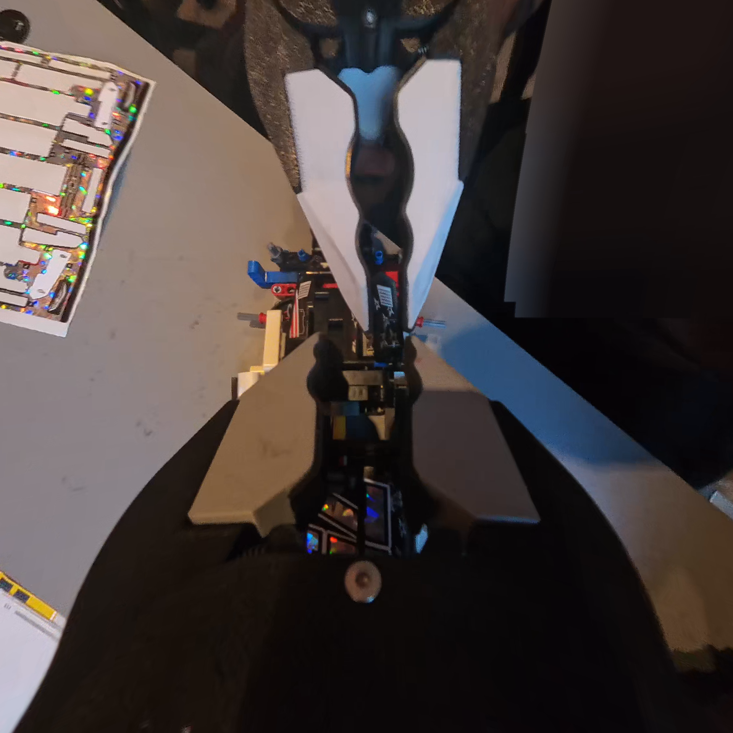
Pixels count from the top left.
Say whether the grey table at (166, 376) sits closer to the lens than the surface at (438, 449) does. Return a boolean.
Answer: False
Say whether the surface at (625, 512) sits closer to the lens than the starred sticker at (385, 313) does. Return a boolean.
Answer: False
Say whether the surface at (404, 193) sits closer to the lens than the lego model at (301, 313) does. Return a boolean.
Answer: True
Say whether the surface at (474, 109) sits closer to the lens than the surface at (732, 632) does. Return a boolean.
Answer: True
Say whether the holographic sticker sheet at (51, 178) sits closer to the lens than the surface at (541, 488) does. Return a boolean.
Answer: False
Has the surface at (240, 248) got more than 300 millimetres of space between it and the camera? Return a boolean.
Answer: False
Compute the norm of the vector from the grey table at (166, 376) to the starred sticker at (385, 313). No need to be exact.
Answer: Estimated: 163 millimetres.
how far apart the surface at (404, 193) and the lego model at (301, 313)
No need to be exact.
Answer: Roughly 77 millimetres.
